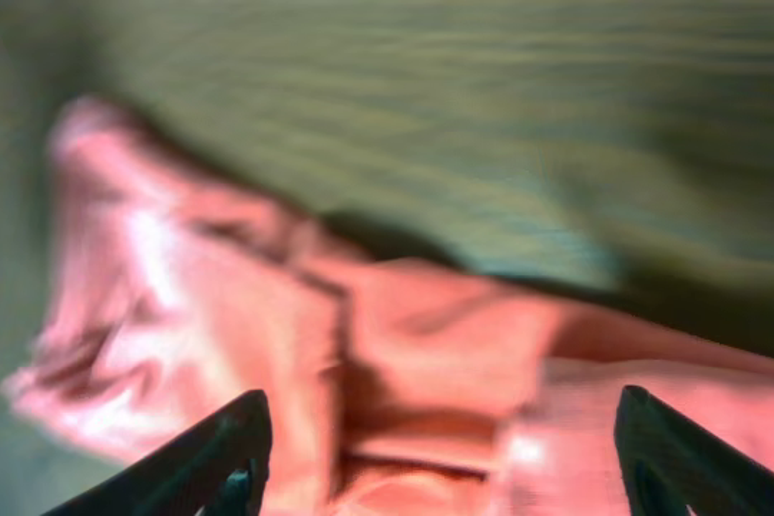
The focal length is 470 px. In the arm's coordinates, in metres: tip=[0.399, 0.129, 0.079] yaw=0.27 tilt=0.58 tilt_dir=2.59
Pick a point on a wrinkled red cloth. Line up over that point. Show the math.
Wrinkled red cloth: pixel (220, 301)
Going straight down, the gripper lands at: (529, 351)
Offset right in the picture ≈ -0.139 m
Offset up in the picture ≈ 0.011 m
Picture right, in the arm's axes = (cos(yaw), sin(yaw)) = (cos(0.27), sin(0.27)) = (0.964, 0.267)
Picture up, in the arm's axes = (-sin(yaw), cos(yaw)) = (-0.267, 0.964)
Move = offset right × picture right + offset up × picture up = -0.139 × (0.964, 0.267) + 0.011 × (-0.267, 0.964) = (-0.137, -0.027) m
Target = tip + move = (0.399, 0.129) + (-0.137, -0.027) = (0.262, 0.102) m
Length of the move = √((-0.137)² + (-0.027)²) = 0.140 m
Lined up to begin with (within 0.02 m)? 0.140 ≥ 0.02, so no
